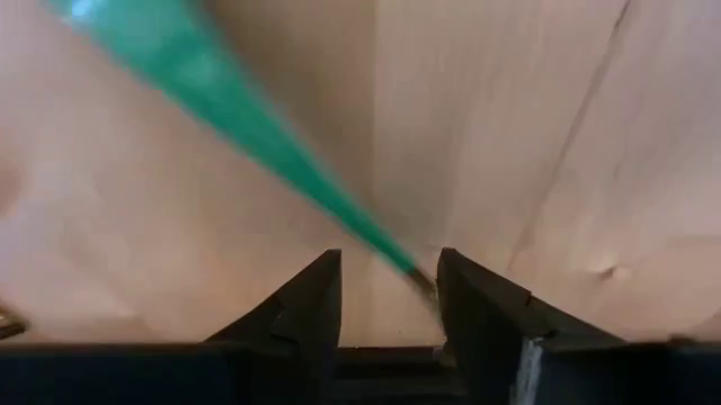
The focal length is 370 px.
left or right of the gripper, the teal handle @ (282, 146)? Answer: Left.
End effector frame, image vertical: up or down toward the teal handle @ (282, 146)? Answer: Up.
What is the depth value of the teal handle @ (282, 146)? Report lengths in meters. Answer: 0.076 m.
